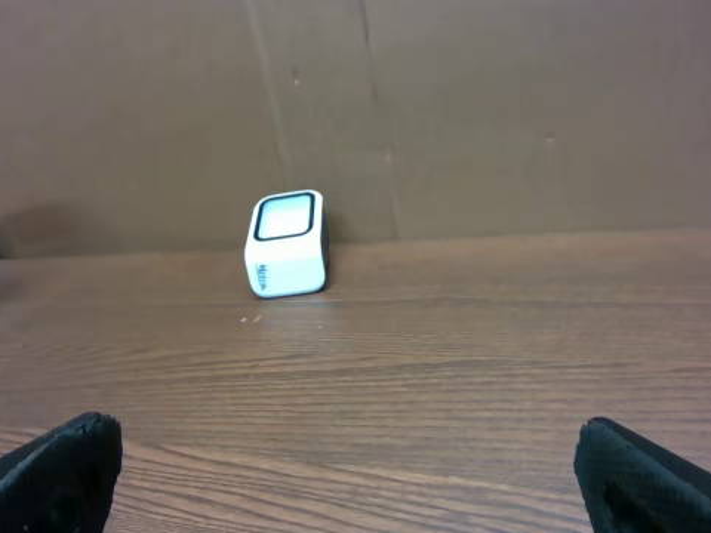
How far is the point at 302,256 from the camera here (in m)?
0.536

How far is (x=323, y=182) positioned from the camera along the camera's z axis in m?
0.650

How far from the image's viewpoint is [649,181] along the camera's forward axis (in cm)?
53.1

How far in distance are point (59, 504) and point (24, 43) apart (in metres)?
0.843

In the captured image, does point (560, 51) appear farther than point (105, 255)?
No

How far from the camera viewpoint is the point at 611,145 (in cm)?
52.6

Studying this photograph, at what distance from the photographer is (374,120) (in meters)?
0.590

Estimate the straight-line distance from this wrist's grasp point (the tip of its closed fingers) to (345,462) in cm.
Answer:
25.1

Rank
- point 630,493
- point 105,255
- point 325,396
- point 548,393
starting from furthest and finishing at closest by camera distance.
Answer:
point 105,255 > point 325,396 > point 548,393 > point 630,493

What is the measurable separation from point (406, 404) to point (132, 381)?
26.7cm

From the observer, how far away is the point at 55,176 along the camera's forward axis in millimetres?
795

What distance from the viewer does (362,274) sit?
0.573 meters

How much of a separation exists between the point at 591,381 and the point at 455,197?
308 mm

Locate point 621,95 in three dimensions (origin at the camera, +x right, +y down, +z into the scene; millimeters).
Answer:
(278, -179, 501)

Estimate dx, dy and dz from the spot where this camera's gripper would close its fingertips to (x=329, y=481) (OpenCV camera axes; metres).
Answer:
(-0.016, 0.106, 0.218)

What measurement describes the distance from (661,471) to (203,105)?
680mm

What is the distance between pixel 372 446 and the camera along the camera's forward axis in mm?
333

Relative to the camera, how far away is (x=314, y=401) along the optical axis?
38.5 centimetres

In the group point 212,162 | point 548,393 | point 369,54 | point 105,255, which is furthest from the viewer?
point 105,255

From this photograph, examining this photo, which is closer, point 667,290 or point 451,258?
point 667,290

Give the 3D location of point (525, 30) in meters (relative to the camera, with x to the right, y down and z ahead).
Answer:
(0.177, -0.247, 0.500)

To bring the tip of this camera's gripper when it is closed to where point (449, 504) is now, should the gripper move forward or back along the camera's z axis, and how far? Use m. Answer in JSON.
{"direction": "forward", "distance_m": 0.189}

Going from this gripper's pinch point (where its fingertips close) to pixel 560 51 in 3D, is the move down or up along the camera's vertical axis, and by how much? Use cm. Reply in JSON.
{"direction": "up", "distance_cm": 25.9}

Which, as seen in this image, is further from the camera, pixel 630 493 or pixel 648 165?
pixel 648 165

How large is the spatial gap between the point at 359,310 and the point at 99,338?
0.301 meters

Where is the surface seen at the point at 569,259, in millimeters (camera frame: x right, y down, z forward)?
(231, -7, 520)

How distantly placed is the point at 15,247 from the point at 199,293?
55.5 cm
